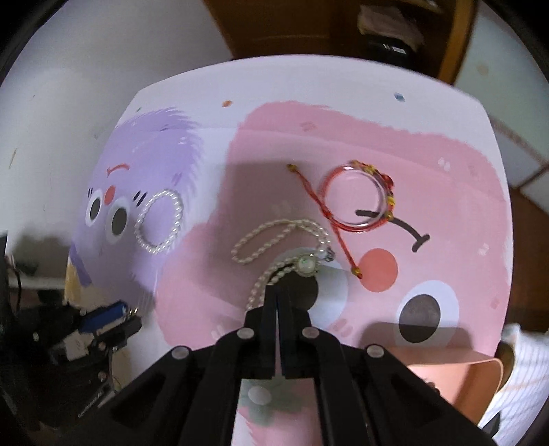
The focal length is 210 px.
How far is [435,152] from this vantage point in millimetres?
153

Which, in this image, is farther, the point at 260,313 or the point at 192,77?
the point at 192,77

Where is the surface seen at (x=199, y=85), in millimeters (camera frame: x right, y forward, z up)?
(-120, 253, 238)

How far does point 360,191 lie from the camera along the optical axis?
0.165m

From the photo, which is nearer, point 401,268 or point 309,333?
point 309,333

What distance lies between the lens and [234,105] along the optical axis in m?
0.221

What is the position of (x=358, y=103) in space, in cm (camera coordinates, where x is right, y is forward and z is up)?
(9.2, 18.3, 14.6)

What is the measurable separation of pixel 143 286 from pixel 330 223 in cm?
20.8

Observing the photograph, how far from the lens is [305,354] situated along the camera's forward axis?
0.076 metres

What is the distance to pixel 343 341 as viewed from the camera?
5.68 inches

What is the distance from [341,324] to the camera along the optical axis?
5.82 inches

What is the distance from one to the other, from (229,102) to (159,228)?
17.7cm

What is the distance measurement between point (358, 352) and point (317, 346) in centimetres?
1.8

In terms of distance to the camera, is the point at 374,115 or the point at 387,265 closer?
the point at 387,265

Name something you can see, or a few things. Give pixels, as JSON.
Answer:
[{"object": "pearl necklace", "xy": [306, 265]}, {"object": "clear bangle", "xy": [357, 197]}]

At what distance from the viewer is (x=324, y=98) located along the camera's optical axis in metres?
0.194

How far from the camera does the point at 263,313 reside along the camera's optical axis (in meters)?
0.097

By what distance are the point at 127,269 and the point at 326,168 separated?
0.252 m
